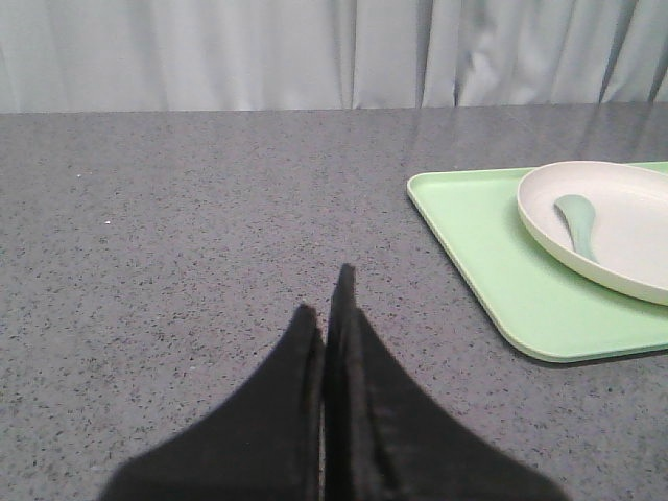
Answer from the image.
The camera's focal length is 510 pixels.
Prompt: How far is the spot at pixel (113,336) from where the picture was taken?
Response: approximately 13.8 inches

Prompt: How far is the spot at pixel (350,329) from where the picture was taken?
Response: approximately 4.1 inches

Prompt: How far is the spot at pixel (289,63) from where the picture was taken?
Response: approximately 27.4 inches

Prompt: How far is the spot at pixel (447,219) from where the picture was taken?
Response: approximately 19.6 inches

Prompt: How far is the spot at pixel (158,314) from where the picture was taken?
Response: approximately 14.6 inches

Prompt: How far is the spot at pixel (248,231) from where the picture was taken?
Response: approximately 18.3 inches

